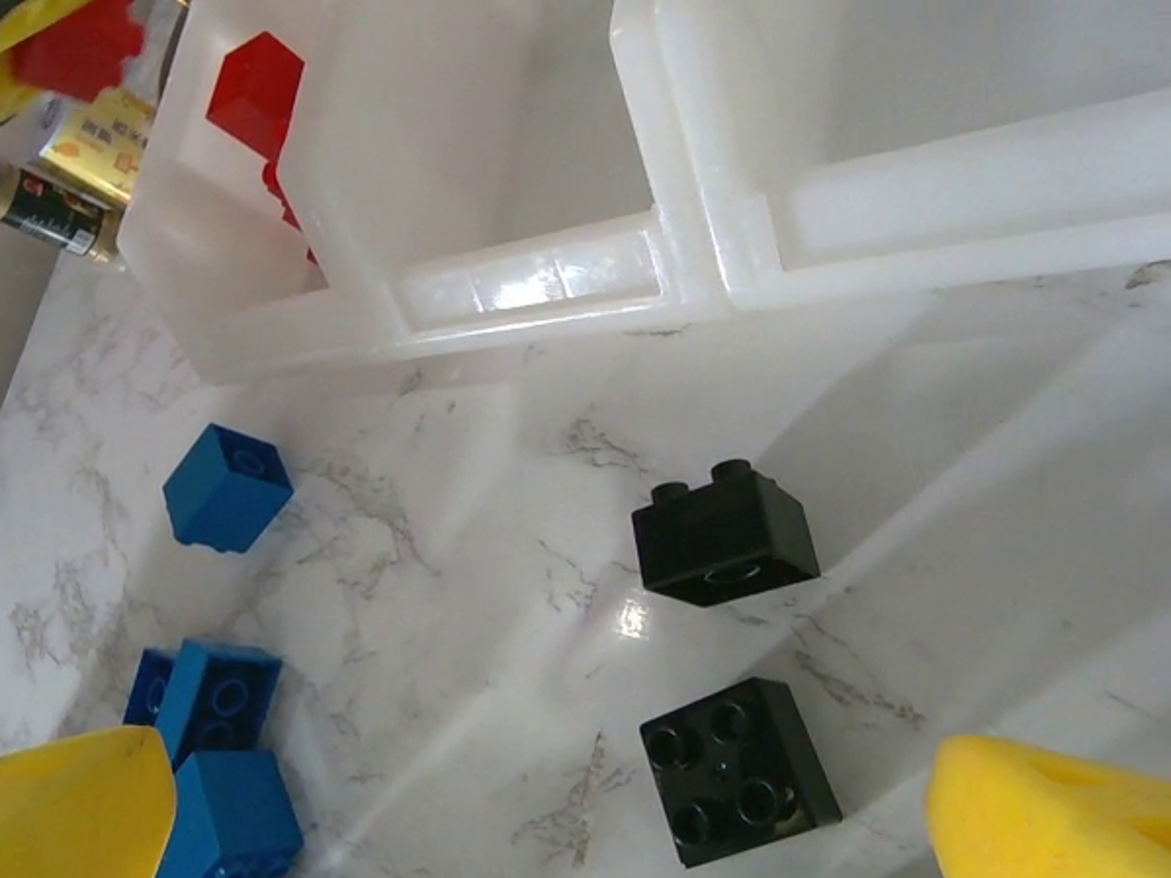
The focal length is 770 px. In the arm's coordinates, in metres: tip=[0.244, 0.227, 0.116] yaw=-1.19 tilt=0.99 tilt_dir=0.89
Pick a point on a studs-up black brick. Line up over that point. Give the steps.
Studs-up black brick: pixel (737, 773)
Going straight down, the gripper lands at: (795, 779)
Offset right in the picture ≈ -0.012 m
Offset up in the picture ≈ 0.002 m
Picture right, in the arm's axes = (cos(yaw), sin(yaw)) = (cos(-1.19), sin(-1.19)) = (0.372, -0.928)
Picture up, in the arm's axes = (-sin(yaw), cos(yaw)) = (0.928, 0.372)
Move = offset right · picture right + offset up · picture up = -0.012 · (0.372, -0.928) + 0.002 · (0.928, 0.372) = (-0.003, 0.012) m
Goal = tip + move = (0.244, 0.227) + (-0.003, 0.012) = (0.241, 0.239) m
Length of the move = √((-0.003)² + 0.012²) = 0.012 m
Lined up before moving (within 0.02 m)? 0.012 < 0.02, so yes
